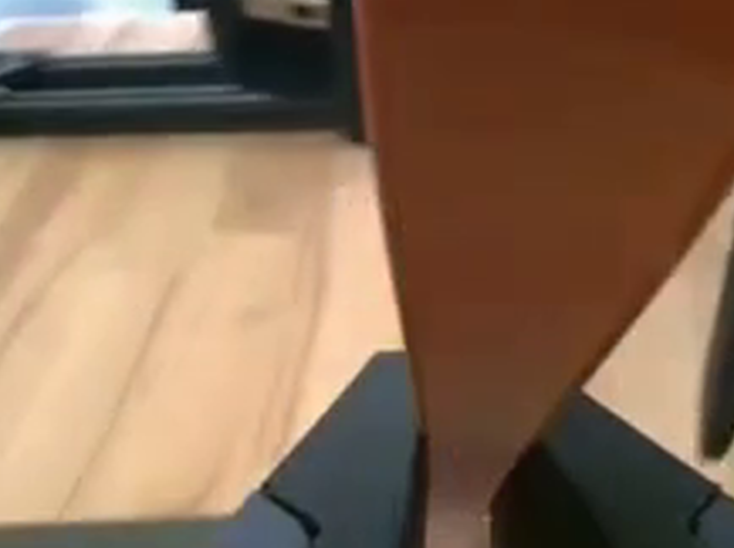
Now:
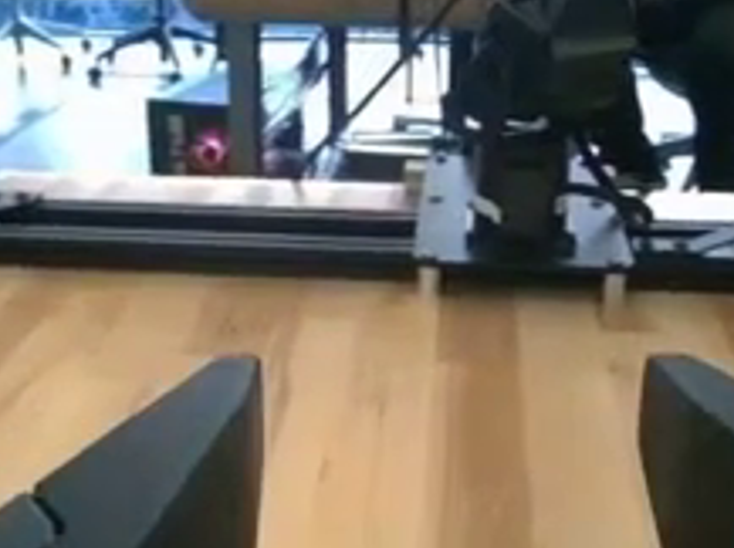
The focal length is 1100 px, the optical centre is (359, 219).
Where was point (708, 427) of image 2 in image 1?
on the gripper
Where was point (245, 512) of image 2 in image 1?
on the gripper
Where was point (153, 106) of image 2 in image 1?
out of view
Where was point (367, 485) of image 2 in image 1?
hidden
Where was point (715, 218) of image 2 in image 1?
out of view
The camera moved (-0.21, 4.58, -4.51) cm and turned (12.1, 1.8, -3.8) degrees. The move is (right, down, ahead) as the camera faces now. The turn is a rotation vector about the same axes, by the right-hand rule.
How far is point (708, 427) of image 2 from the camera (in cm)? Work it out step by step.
Match in image 1: it moves with the camera, so can't triangulate
Depth by eye ≈ 8.9 cm
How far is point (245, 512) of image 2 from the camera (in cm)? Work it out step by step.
Match in image 1: it moves with the camera, so can't triangulate
Depth by eye ≈ 9.7 cm
